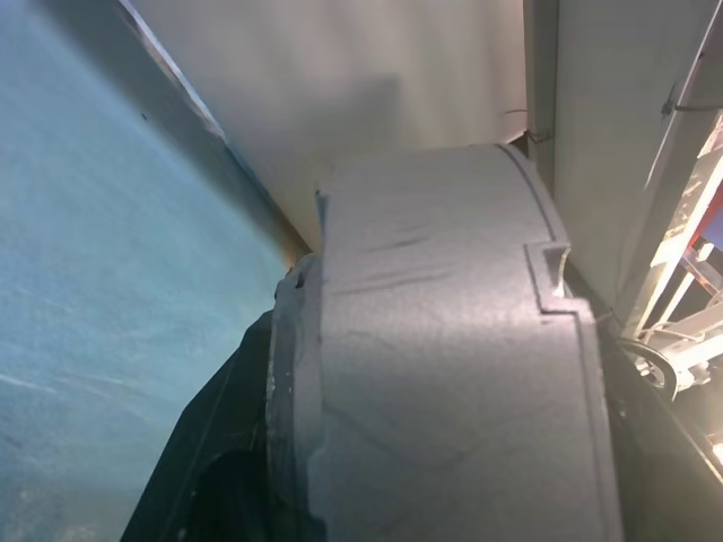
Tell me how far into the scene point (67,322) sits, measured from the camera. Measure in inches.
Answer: 7.0 inches.
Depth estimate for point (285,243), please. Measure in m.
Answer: 0.652 metres.
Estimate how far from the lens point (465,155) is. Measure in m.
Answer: 0.075 metres.
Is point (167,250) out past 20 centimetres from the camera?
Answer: Yes.
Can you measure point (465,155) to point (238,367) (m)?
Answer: 0.052 metres.
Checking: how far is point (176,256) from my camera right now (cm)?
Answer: 30.2 centimetres.
